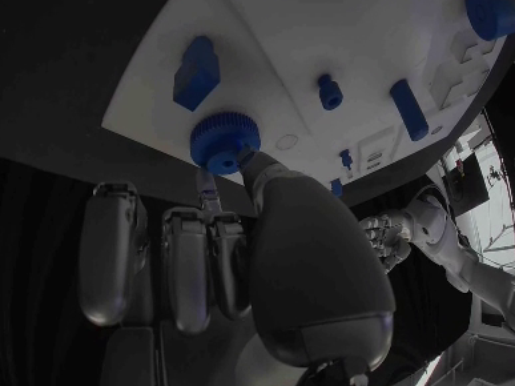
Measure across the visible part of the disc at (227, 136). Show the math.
Actual size ≈ 5.1 cm
Edges: (199, 164), (248, 117)
Size in the image = sqrt((248 - 199)^2 + (164 - 117)^2) = 68 px
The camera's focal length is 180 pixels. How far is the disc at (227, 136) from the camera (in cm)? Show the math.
Distance from the camera = focal length * actual size / size in the image = 180 * 5.1 / 68 = 13.5 cm
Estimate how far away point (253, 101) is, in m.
0.120
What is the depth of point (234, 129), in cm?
12.4
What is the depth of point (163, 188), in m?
0.214
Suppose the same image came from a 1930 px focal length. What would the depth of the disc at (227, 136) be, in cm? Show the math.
Distance from the camera = focal length * actual size / size in the image = 1930 * 5.1 / 68 = 144.8 cm
